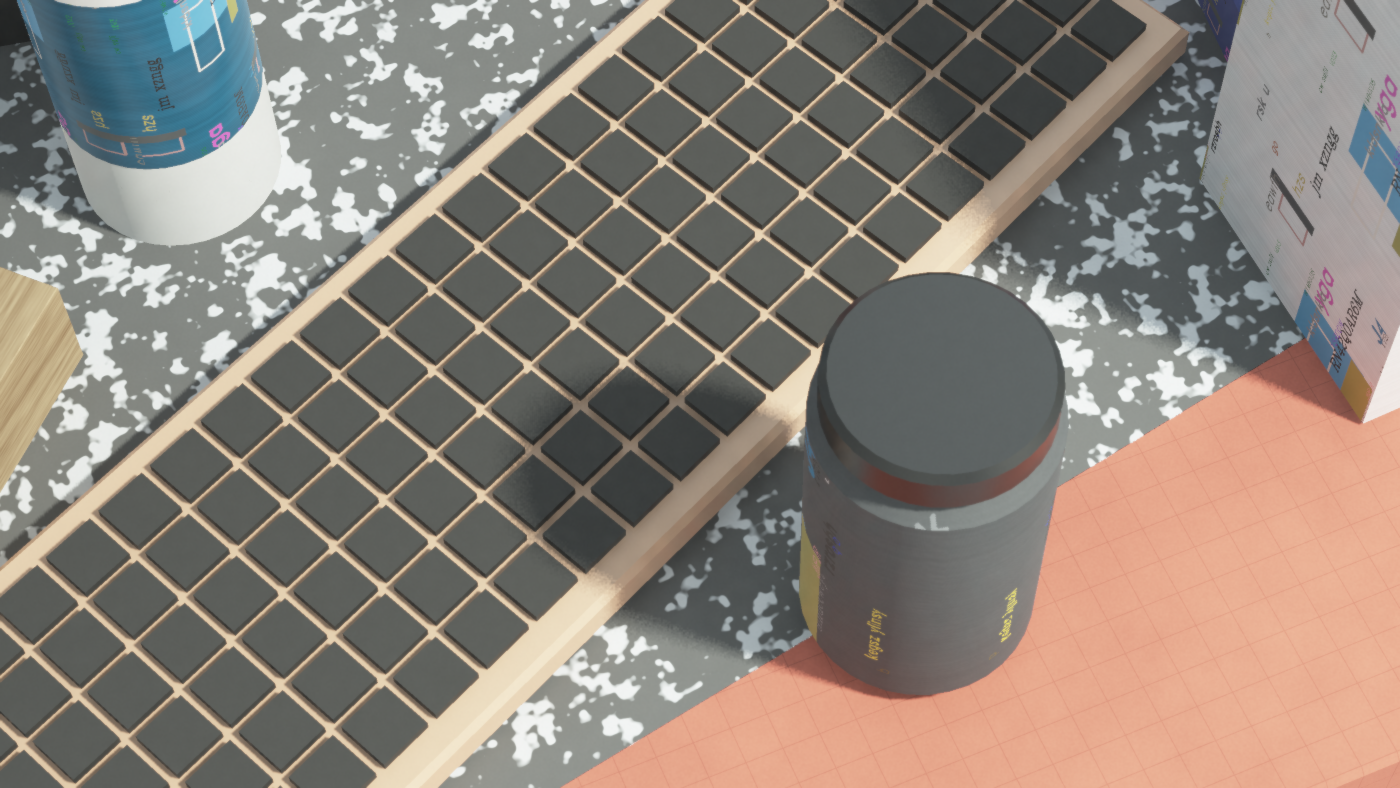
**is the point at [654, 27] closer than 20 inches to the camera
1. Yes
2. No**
2

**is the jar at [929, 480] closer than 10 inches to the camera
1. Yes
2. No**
2

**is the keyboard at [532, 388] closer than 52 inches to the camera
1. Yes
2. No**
1

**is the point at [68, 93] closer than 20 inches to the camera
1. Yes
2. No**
2

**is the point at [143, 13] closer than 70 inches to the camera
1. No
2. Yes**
2

